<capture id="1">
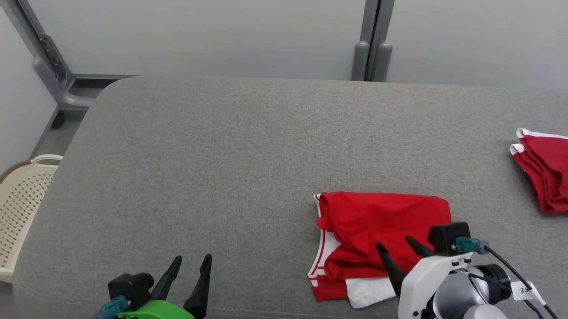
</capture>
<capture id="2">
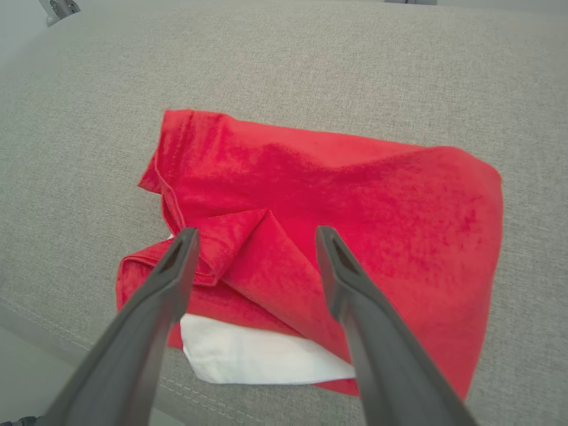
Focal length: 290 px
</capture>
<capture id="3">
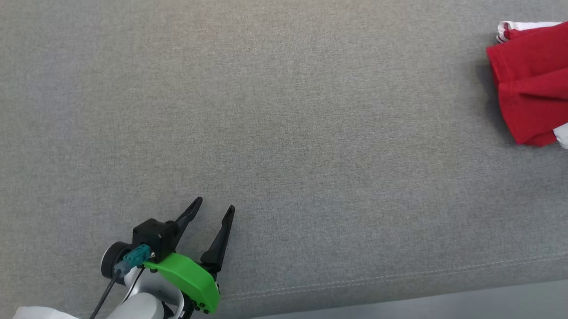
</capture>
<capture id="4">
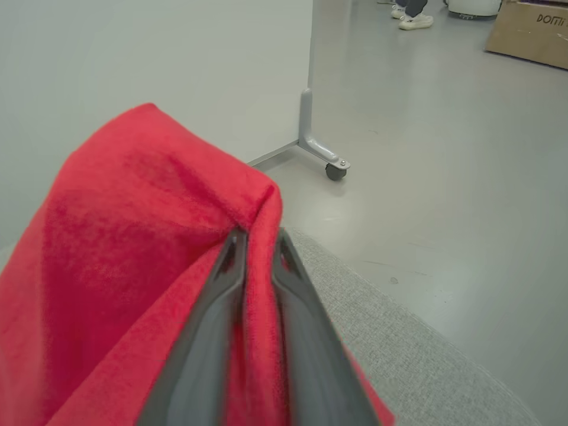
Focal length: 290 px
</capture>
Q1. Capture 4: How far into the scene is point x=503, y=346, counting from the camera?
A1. 54.0 centimetres

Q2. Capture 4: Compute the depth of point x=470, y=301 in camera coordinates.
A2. 60.0 centimetres

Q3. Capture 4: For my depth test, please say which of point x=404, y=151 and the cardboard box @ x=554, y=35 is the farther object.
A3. The cardboard box @ x=554, y=35

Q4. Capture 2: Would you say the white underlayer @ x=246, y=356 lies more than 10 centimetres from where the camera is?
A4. Yes

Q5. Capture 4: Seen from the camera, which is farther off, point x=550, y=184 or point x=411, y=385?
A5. Point x=550, y=184

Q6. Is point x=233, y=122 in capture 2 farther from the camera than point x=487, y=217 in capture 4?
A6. No

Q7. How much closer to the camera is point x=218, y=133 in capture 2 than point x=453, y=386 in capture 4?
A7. 3.6 centimetres

